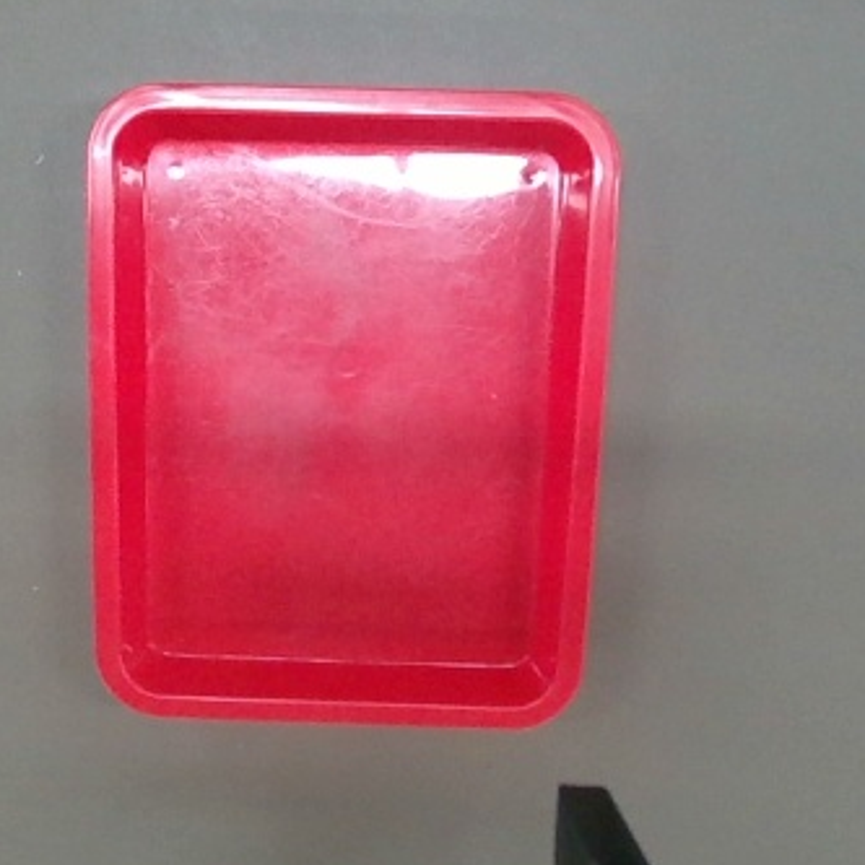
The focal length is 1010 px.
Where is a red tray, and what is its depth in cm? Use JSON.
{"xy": [357, 406], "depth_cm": 54.8}
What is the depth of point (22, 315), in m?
0.55
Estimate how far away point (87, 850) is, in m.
0.60
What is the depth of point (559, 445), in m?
0.54
